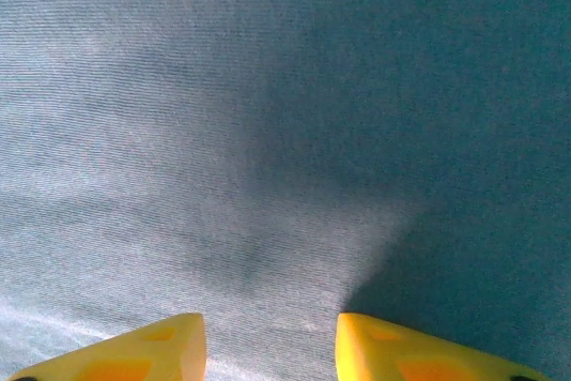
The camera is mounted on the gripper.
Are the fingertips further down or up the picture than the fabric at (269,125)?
Down

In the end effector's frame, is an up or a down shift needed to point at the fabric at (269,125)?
Up

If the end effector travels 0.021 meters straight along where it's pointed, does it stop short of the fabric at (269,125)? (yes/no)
No

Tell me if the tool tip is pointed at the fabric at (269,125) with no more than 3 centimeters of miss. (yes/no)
No

